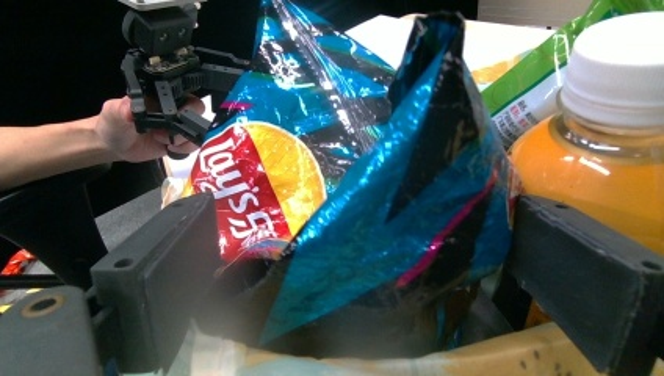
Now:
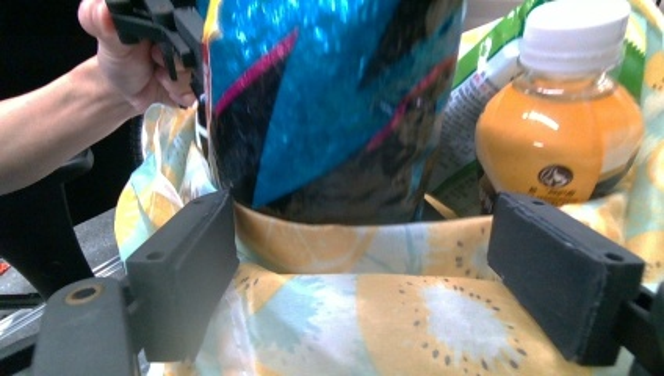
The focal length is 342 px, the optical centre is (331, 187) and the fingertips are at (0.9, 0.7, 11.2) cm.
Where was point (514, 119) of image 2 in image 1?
[551, 165]
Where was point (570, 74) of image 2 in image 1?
[631, 129]
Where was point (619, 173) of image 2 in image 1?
out of view
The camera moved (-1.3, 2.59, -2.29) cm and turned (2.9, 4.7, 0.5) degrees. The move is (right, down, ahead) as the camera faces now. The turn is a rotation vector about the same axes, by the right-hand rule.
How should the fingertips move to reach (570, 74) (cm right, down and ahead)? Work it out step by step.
In image 1: (631, 129)
Lens distortion: small
Without the rotation = (631, 129) rotated by (-2.9, -4.7, -0.5) degrees = (582, 147)
Shift in y = 147 − 74 = 73 px
Pixels from centre = 147 − 187 = -40 px
Depth = (focal length × move down − pixels from centre × move ahead) ÷ shift = (342 × 2.59 − (-40) × (-2.29)) ÷ 73 = (885.78 − 91.6) ÷ 73 = 794.18 ÷ 73 = 10.9 cm
Right of the camera = (x − centre x) × depth ÷ focal length = (570 − 331) × 10.9 ÷ 342 = 7.6 cm
Down from the camera = (y − centre y) × depth ÷ focal length = (74 − 187) × 10.9 ÷ 342 = -3.6 cm
From the fingertips = (right, down, depth) − fingertips = (7.6, -3.6, 10.9) − (0.9, 0.7, 11.2) = (6.7, -4.3, -0.3) cm
Is that point where the fingertips would close? no
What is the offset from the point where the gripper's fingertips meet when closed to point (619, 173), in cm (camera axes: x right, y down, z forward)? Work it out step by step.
In image 1: out of view, so can't triangulate
Depth ≈ 12.4 cm
Right of the camera ≈ 10.6 cm
Down from the camera ≈ -0.5 cm
From the fingertips = (right, down, depth) − fingertips = (10.6, -0.5, 12.4) − (0.9, 0.7, 11.2) = (9.7, -1.2, 1.2) cm
Is that point where the fingertips would close? no
